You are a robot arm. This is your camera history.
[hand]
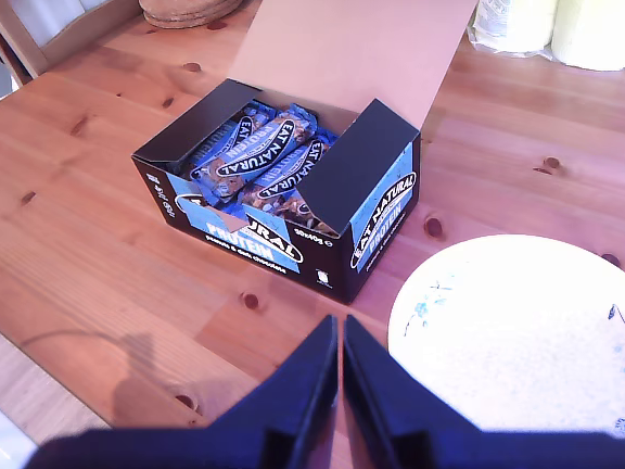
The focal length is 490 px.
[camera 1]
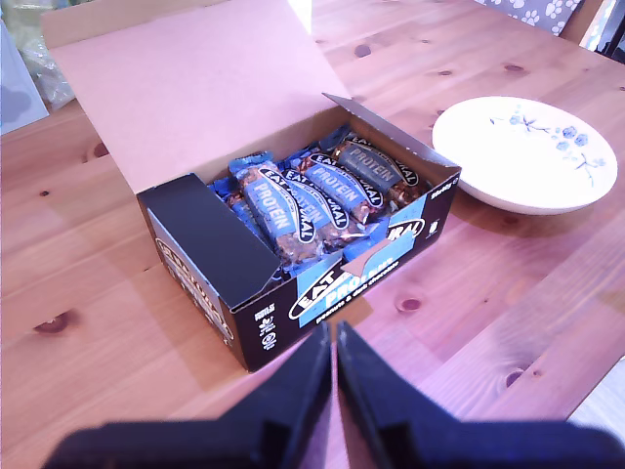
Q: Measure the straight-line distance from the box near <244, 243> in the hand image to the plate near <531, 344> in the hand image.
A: 25.0 cm.
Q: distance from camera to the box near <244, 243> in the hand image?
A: 44.5 cm.
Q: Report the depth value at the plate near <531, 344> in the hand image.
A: 35.5 cm.
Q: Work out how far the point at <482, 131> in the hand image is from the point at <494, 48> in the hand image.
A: 17.2 cm.
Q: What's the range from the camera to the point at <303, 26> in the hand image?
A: 49.9 cm.
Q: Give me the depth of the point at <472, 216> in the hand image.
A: 45.7 cm.
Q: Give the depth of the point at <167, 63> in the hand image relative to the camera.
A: 75.9 cm.
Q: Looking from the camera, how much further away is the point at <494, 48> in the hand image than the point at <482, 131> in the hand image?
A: 9.9 cm.
